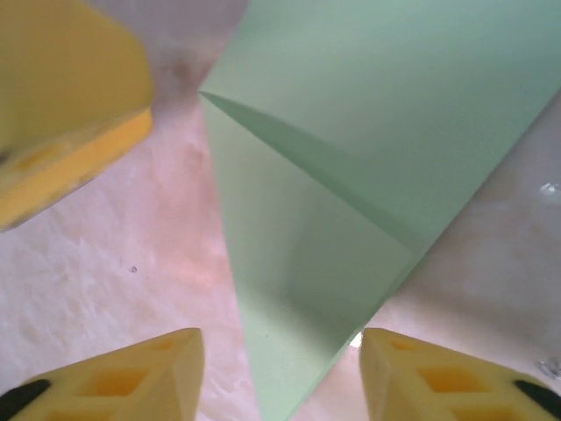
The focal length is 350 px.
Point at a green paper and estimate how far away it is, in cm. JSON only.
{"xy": [361, 116], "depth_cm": 11.5}
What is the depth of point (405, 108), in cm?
10.9
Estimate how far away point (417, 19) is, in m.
0.105
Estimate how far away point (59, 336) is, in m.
0.222
